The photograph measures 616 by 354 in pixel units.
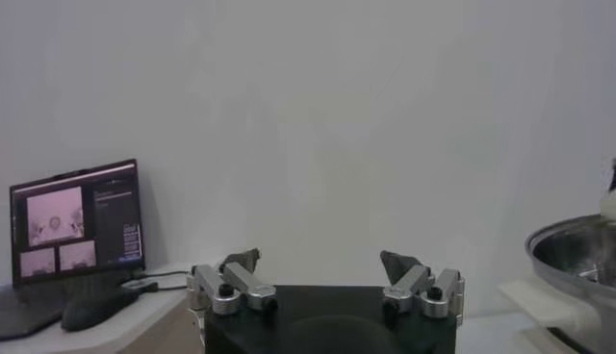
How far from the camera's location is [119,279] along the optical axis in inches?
25.06

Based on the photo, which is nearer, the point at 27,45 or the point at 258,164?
the point at 258,164

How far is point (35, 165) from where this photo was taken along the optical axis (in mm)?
756

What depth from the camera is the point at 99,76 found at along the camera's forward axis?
28.40 inches

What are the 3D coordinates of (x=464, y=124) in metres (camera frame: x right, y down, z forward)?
(0.306, -0.106, 0.622)

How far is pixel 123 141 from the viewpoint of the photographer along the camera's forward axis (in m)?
0.72

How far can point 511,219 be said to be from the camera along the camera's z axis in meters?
0.62

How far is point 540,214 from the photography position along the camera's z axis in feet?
2.01

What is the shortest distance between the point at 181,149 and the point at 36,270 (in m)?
0.43

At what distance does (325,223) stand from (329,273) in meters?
0.11

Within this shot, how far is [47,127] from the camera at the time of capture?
746 millimetres

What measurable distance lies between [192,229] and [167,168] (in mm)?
147

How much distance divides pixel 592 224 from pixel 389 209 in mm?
315

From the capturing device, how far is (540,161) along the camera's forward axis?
60.5cm

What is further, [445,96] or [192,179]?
[192,179]

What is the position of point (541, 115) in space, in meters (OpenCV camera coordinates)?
(0.445, -0.120, 0.601)

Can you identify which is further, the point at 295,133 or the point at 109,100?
the point at 109,100

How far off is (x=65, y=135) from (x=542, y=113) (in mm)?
1032

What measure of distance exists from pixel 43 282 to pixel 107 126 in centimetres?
37.5

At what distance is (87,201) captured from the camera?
70.1cm

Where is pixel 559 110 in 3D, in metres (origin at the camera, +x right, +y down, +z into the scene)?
(0.476, -0.130, 0.596)
